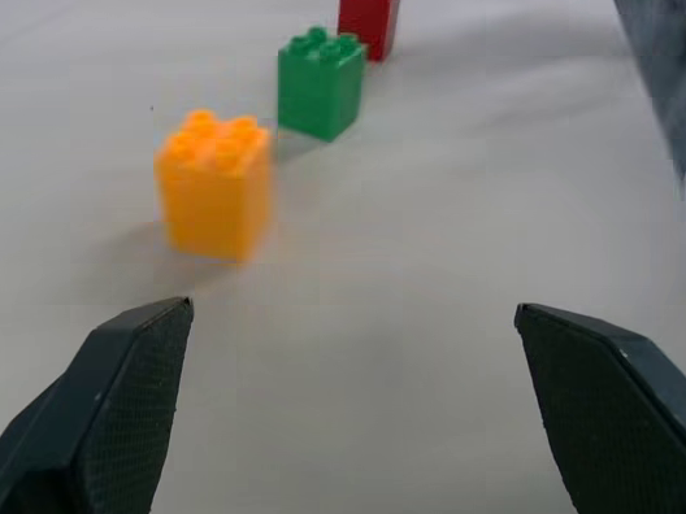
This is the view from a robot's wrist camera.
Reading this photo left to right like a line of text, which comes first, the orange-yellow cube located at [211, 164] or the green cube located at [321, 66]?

the orange-yellow cube

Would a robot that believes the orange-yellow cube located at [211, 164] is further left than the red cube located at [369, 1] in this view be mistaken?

no

